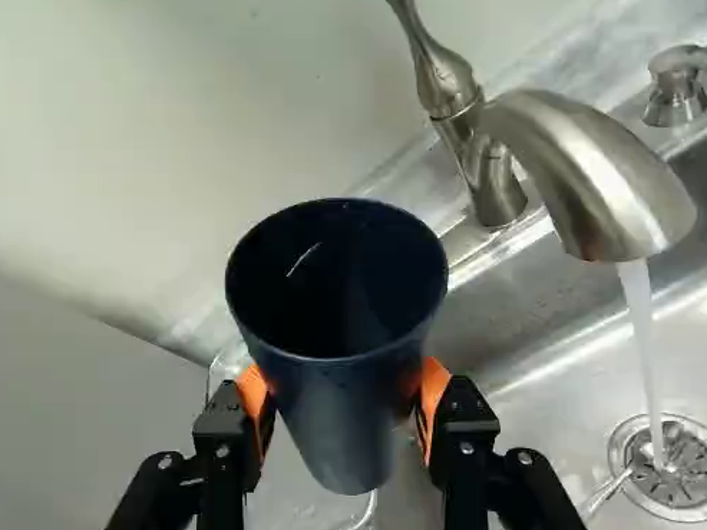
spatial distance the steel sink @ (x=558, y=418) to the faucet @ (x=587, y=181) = 40 cm
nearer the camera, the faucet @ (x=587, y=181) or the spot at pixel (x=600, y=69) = the faucet @ (x=587, y=181)
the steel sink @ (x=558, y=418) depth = 44 cm
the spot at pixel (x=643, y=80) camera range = 43 cm
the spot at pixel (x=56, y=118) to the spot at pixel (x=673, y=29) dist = 67 cm
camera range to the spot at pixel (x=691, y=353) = 41 cm
